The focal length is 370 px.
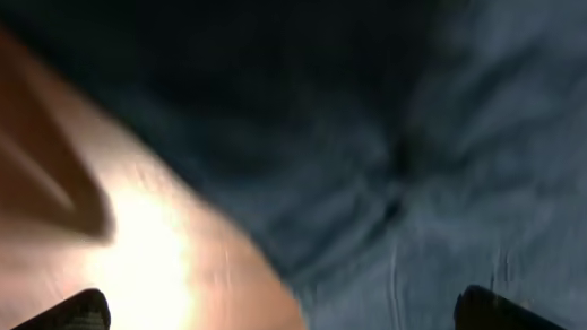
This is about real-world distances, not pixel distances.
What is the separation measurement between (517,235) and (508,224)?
0.013 metres

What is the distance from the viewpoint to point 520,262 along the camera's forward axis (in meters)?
0.197

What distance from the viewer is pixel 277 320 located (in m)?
0.147

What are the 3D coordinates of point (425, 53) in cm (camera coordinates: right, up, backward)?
(4.4, 3.7, -12.5)

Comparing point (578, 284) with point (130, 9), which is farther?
point (578, 284)

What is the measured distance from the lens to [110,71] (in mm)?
92

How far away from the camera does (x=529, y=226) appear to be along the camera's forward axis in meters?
0.187

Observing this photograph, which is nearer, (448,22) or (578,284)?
(448,22)

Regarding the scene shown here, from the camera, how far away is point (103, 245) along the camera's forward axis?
0.108 meters

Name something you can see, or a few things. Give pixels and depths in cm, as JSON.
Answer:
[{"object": "navy fabric", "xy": [462, 144], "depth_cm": 14.7}]

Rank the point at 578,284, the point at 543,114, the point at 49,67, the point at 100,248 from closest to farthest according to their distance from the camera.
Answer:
the point at 49,67
the point at 100,248
the point at 543,114
the point at 578,284

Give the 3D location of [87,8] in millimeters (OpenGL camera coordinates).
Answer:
(-48, 37, -86)

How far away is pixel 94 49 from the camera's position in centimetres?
8.9

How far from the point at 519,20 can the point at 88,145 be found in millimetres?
148

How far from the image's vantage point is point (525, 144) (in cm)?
16.1

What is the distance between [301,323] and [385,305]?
4.2 cm

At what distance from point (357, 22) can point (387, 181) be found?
5.9cm

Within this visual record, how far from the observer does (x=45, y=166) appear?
94 mm
